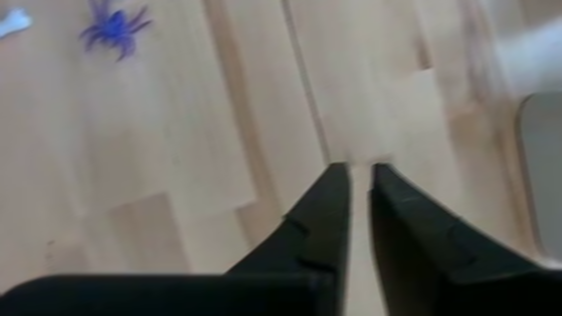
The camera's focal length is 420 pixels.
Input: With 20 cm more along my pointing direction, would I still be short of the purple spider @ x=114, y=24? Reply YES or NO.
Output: NO
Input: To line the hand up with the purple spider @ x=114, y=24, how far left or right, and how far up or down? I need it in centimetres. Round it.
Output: 12 to the left, then 3 up
